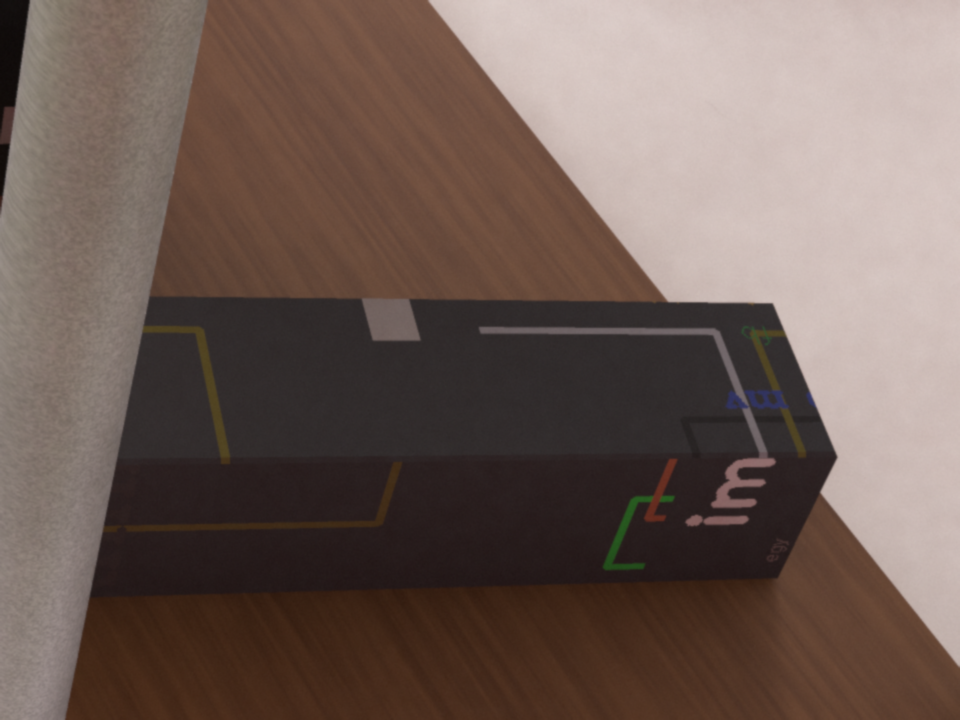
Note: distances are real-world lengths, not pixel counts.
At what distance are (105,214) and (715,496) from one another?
26.9 centimetres

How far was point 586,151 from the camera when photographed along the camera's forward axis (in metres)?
0.633

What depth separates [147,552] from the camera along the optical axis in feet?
1.550

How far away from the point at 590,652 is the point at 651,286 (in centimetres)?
11.4

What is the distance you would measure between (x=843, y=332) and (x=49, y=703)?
33.6 centimetres

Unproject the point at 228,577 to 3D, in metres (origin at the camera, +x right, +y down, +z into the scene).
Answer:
(-0.049, 0.042, 0.483)

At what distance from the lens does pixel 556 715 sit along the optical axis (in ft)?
1.595

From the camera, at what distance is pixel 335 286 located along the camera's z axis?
55.7 centimetres

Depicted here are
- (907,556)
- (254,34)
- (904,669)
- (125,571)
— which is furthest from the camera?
(254,34)

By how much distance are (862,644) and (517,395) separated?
94mm

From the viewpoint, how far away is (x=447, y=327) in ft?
1.631

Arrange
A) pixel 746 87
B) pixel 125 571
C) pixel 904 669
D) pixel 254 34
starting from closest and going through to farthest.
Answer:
1. pixel 125 571
2. pixel 904 669
3. pixel 254 34
4. pixel 746 87

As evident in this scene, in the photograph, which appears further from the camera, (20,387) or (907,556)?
(907,556)

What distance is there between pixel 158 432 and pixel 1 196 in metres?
0.096

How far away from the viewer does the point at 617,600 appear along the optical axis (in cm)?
51.1

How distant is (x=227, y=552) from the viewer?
1.567 ft

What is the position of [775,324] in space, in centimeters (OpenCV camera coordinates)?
(6.2, -0.7, 52.1)

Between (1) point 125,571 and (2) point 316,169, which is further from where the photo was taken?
(2) point 316,169

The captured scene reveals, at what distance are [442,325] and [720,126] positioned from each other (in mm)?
180

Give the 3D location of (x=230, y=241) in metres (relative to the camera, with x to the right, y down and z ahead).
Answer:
(-0.056, -0.027, 0.559)

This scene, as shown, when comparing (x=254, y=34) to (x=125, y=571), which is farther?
(x=254, y=34)

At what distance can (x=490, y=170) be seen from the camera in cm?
59.8

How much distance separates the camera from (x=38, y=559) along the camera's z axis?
283mm
